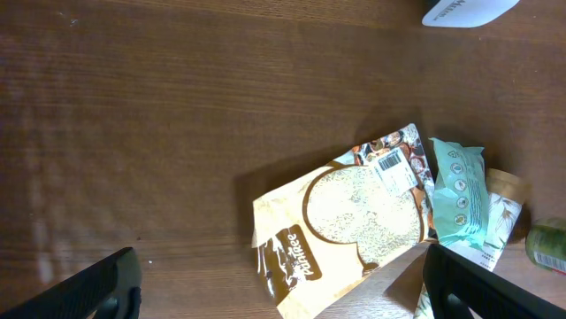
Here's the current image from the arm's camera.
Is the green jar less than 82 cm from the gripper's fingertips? Yes.
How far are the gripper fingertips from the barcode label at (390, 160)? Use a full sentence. The gap from the gripper tips to the barcode label at (390, 160) is around 27.0 cm.
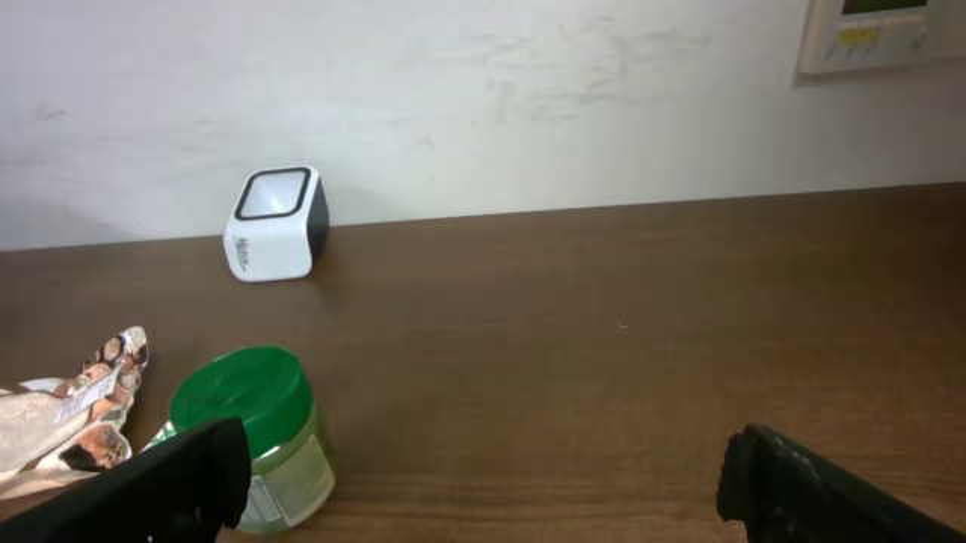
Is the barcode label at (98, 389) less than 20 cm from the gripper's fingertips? No.
